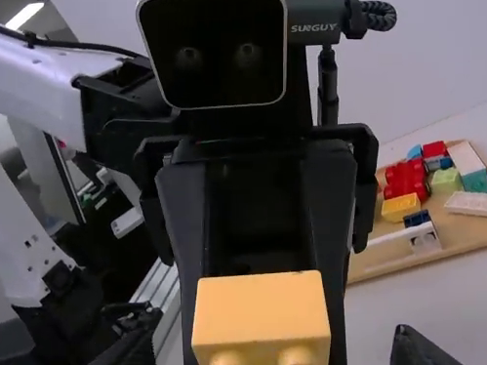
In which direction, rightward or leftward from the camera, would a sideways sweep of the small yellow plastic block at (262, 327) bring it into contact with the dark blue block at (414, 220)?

Rightward.

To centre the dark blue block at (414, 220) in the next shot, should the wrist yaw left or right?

Right.

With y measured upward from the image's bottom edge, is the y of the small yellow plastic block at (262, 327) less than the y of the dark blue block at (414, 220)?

Yes.

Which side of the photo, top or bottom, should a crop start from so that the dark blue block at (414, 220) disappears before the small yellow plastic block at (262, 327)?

Top.

